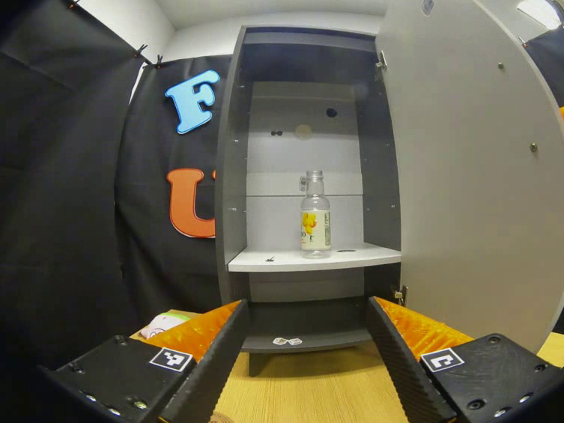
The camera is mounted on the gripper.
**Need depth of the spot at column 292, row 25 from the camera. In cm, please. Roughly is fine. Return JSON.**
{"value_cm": 42}

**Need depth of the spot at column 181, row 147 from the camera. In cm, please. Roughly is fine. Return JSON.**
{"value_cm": 88}

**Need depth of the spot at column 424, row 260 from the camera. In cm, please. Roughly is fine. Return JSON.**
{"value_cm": 34}

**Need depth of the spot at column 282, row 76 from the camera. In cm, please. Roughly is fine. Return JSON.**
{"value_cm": 63}

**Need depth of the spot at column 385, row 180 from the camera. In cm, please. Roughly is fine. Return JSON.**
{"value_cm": 50}

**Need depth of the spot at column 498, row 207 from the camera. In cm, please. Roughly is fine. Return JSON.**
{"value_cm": 19}

